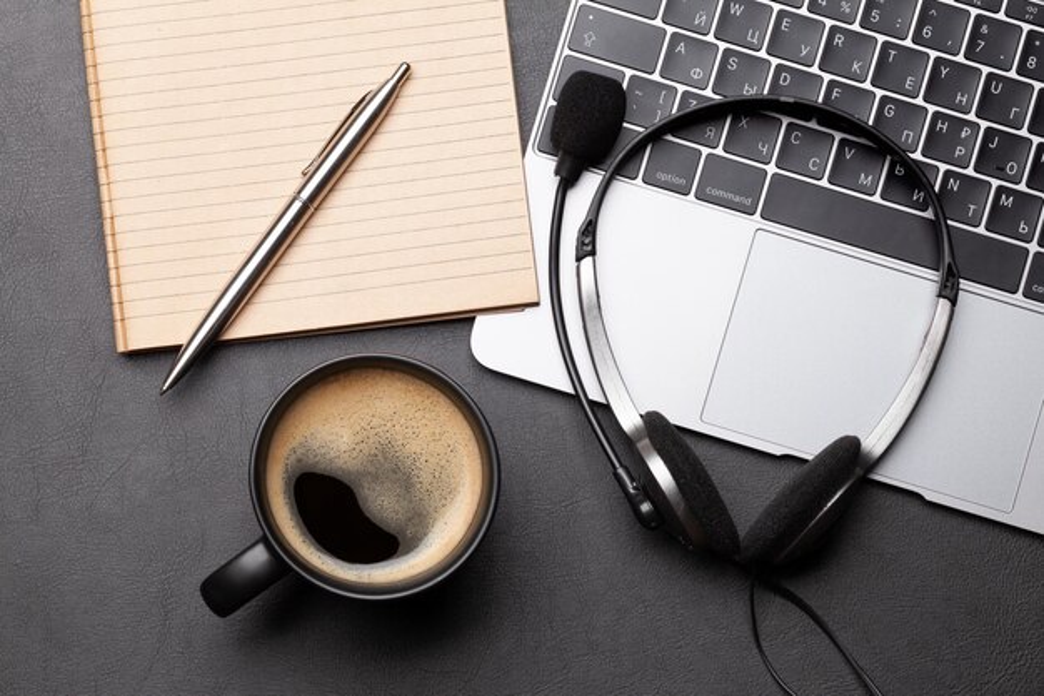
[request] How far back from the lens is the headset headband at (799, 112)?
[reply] 59 centimeters
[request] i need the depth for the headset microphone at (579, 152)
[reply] 58 centimeters
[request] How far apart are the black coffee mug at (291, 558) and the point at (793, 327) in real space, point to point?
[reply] 19 centimeters
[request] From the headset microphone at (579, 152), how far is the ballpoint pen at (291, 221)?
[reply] 10 centimeters
